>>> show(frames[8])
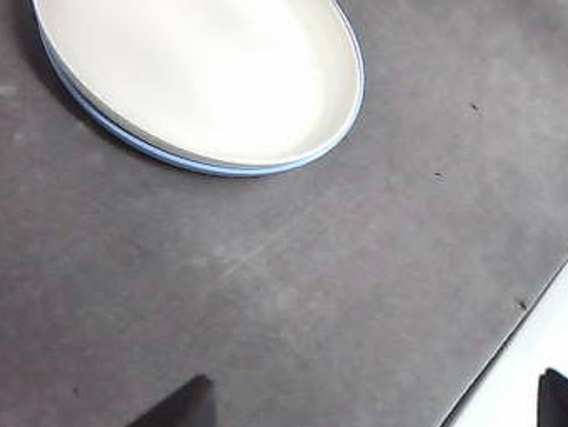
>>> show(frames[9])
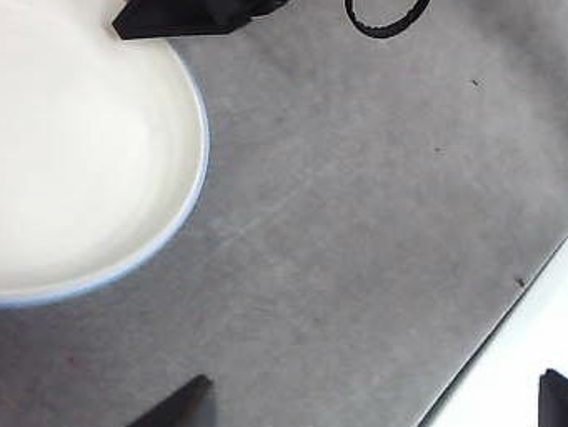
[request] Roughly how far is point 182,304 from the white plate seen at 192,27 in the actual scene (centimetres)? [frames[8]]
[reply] 19.1 cm
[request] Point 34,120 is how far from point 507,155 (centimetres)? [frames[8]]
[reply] 32.7 cm
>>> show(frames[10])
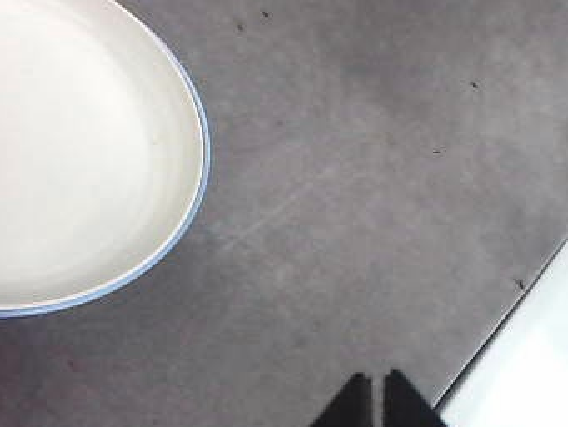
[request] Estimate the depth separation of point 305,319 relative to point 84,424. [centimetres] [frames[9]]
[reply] 6.4 cm
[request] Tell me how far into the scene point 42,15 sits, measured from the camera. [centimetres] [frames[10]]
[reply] 39.2 cm
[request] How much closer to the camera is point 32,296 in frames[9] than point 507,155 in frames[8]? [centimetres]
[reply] 22.7 cm
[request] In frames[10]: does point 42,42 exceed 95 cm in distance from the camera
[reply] No
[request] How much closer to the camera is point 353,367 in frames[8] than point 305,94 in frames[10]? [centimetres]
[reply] 6.9 cm
